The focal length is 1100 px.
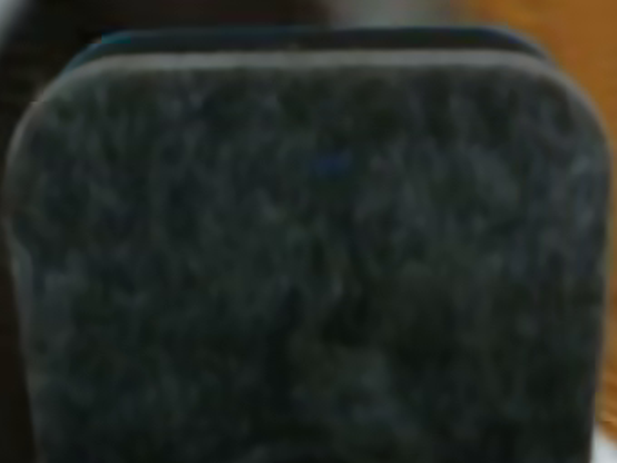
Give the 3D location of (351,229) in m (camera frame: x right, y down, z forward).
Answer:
(0.003, 0.000, 0.083)

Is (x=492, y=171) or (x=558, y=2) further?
(x=558, y=2)

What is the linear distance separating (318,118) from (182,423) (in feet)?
0.090

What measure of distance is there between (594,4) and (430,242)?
0.211m

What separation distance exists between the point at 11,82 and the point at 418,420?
18.0 cm

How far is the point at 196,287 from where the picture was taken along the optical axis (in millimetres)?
85

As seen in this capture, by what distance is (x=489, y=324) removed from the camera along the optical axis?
0.282 feet

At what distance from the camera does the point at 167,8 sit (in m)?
0.251

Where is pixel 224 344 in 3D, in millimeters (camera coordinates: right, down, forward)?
(-7, 9, 86)

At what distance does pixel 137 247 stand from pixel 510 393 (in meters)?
0.032

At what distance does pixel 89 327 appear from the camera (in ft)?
0.282

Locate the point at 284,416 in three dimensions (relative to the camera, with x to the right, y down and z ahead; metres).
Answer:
(-0.002, 0.015, 0.088)

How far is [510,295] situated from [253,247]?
0.80 inches

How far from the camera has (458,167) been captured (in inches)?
3.21

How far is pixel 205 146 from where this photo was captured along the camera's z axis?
0.266ft

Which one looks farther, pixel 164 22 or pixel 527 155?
pixel 164 22

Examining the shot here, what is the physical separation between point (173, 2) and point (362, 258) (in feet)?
0.590

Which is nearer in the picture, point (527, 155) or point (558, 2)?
point (527, 155)

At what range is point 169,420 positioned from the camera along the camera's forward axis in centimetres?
8.9

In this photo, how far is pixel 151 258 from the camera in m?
0.084

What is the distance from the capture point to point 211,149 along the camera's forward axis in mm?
81
